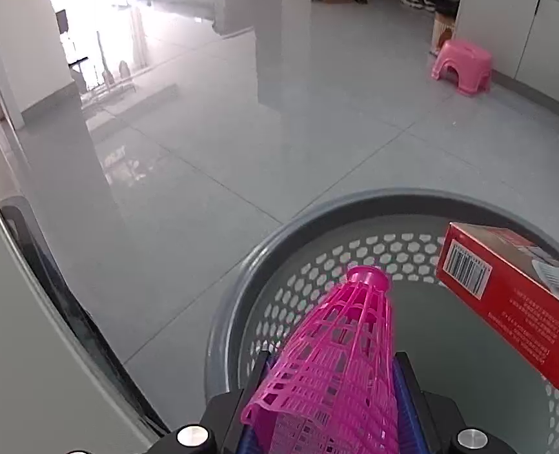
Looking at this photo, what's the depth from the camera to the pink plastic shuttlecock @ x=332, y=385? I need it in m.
0.1 m
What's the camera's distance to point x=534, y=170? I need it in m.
1.4 m
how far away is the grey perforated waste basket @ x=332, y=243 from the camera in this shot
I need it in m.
0.3 m
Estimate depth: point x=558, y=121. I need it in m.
1.7 m
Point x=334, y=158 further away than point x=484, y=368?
yep
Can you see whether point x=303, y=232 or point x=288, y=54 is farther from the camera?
point x=288, y=54
